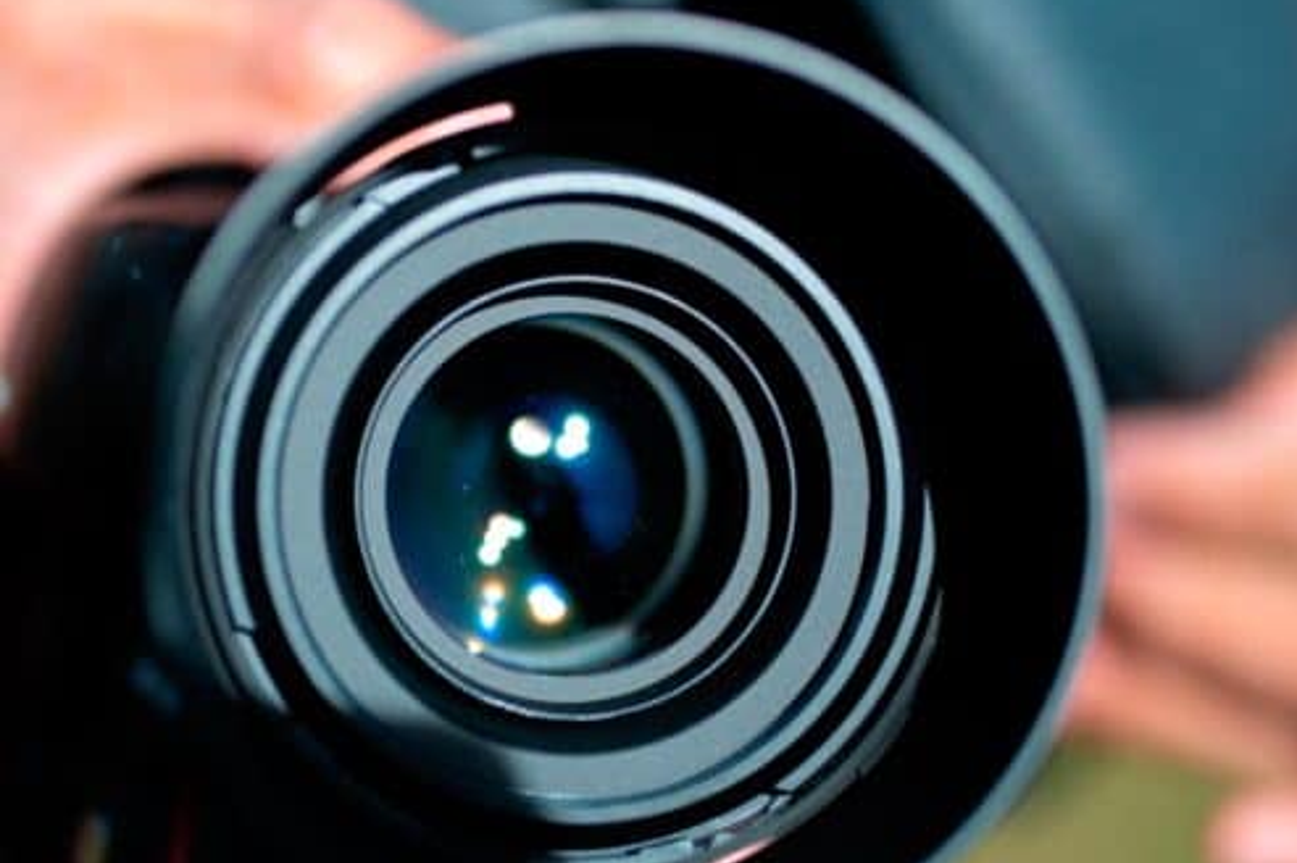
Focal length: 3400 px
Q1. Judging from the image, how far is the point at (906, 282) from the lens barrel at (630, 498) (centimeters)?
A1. 4.2 cm

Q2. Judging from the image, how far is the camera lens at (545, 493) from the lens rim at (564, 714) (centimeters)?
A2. 2.7 cm

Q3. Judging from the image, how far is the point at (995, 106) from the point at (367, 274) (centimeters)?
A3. 12.9 cm

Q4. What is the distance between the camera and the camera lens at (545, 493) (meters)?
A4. 0.379 m

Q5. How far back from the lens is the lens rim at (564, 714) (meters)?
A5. 0.368 m

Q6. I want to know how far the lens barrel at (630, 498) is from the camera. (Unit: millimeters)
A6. 380 mm

